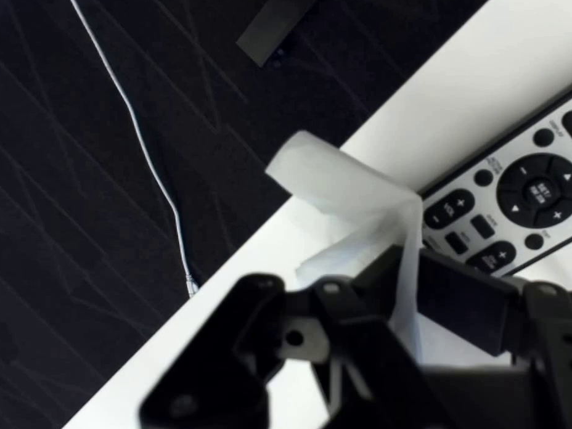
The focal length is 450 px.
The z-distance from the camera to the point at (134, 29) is 41.2 inches.
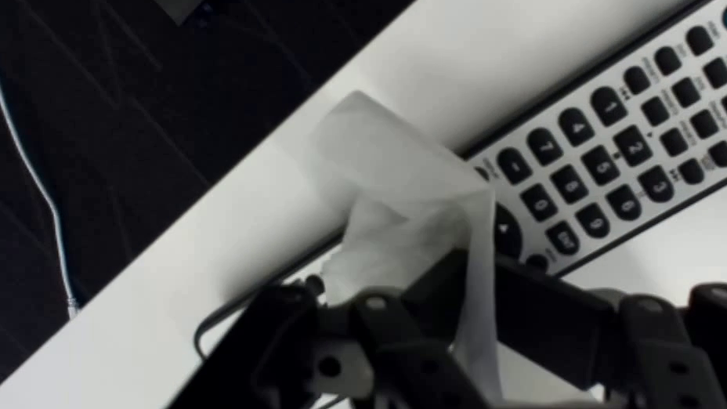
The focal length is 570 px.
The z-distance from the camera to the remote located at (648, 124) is 6.4 inches.
